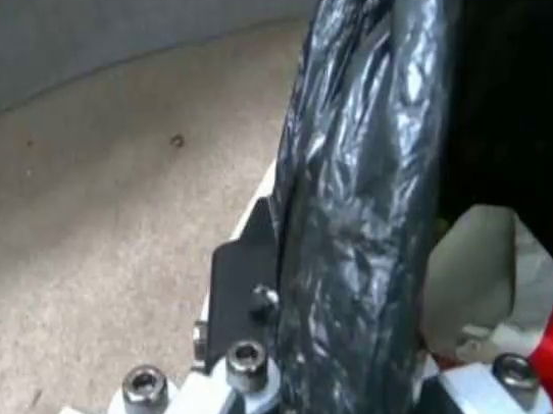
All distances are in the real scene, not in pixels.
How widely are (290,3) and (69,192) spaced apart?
0.999ft

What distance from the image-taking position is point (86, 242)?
47.3 centimetres

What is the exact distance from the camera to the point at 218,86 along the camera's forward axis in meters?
0.57

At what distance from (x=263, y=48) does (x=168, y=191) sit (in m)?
0.18

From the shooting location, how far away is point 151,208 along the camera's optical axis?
0.48 metres

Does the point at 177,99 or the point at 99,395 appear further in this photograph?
the point at 177,99

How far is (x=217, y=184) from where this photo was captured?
0.48m

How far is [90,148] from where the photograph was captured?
553 millimetres

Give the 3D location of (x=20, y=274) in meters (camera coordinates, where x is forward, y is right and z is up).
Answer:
(0.466, -0.255, -0.050)

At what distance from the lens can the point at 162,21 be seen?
0.60 metres

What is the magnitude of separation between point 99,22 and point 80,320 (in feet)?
0.95

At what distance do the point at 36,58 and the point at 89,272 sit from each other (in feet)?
0.83

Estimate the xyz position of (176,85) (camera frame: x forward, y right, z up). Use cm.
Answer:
(58.7, -12.1, 10.9)

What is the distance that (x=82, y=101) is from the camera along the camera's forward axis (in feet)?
1.96

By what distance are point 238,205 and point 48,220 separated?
0.681 ft

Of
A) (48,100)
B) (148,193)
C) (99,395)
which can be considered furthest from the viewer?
(48,100)

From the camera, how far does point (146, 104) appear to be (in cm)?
57.8

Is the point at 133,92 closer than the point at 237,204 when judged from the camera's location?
No

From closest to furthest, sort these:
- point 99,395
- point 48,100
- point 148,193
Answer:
point 99,395 → point 148,193 → point 48,100

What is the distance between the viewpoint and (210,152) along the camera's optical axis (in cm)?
50.8

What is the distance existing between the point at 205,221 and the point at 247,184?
5.1 cm

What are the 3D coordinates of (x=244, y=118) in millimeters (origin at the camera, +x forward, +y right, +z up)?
(526, -36, 70)

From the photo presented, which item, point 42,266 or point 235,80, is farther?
point 235,80
